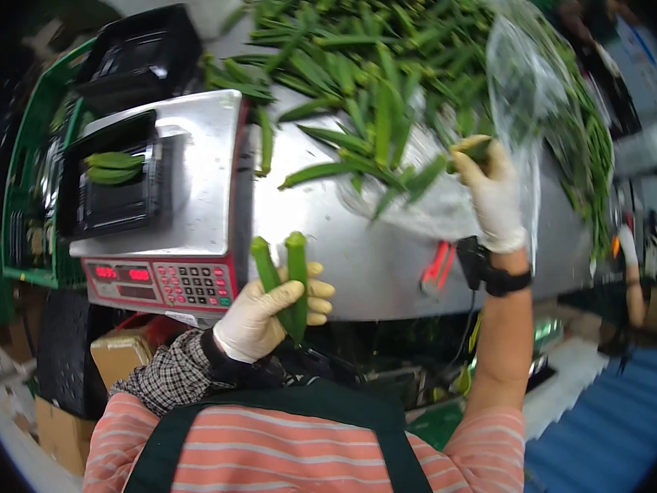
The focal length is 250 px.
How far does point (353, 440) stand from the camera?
176mm

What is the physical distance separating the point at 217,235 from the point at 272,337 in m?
0.130

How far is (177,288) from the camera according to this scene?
313mm

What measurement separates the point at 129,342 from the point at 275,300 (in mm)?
773

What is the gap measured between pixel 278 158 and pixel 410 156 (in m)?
0.225

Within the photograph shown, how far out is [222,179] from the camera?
268mm

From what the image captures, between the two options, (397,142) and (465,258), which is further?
(397,142)

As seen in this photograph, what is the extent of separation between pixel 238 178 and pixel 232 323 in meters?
0.241

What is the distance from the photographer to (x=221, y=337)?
228 mm

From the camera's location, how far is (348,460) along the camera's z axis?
156mm

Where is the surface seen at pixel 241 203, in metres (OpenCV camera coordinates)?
(-0.137, -0.068, 0.378)

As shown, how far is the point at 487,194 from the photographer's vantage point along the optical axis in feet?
0.687

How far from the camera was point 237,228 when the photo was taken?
0.372m

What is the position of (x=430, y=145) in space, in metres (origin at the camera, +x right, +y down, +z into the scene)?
(0.188, -0.188, 0.412)

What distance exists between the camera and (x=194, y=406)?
17.1cm

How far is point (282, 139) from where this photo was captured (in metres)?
0.391

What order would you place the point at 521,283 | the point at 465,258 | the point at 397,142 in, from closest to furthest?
1. the point at 521,283
2. the point at 465,258
3. the point at 397,142

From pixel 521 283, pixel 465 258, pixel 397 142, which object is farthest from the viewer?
pixel 397 142

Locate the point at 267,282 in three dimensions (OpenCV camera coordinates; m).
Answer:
(-0.061, 0.036, 0.246)

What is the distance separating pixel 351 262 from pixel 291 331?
16.4 cm

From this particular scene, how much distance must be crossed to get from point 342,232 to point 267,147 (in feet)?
0.587

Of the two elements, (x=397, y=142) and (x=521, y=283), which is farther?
(x=397, y=142)
